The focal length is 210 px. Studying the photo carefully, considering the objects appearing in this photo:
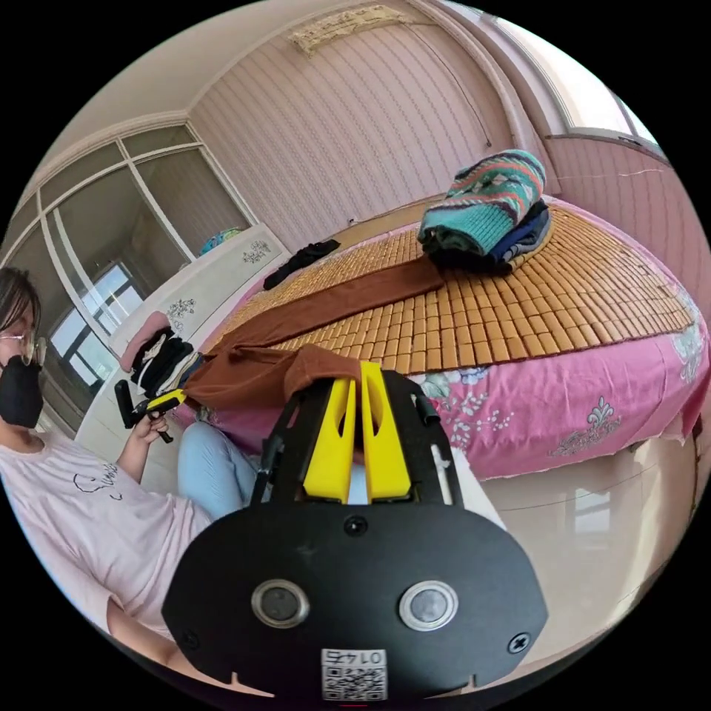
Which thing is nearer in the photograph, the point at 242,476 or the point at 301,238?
the point at 242,476

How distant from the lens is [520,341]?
0.796 feet

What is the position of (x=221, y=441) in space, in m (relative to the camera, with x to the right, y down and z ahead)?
(-0.467, 0.266, 0.603)

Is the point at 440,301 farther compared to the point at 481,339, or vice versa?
the point at 440,301

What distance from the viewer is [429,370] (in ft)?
0.969

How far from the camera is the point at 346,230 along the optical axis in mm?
1715

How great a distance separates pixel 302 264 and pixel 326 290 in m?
0.774

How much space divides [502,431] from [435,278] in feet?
1.172

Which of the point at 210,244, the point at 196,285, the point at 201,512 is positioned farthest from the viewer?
the point at 210,244

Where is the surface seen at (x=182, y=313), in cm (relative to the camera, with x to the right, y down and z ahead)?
(-127.4, -36.5, 118.2)

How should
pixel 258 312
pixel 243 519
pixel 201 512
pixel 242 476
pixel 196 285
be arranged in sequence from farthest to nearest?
pixel 196 285 → pixel 258 312 → pixel 242 476 → pixel 201 512 → pixel 243 519

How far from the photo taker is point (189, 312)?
4.026ft

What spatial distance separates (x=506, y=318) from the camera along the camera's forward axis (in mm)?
281

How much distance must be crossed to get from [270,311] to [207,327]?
887 mm

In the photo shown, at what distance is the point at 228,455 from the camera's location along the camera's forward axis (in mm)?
587

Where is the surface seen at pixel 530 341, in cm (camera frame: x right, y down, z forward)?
(24.4, -3.1, 23.3)

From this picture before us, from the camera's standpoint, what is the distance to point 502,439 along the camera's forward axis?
214mm

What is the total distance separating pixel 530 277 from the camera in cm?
30.4

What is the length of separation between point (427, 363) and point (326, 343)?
0.824 ft

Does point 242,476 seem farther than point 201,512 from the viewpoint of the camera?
Yes

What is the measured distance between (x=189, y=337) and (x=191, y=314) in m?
0.180

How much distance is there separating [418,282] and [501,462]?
407mm

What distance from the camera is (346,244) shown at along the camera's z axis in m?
1.243
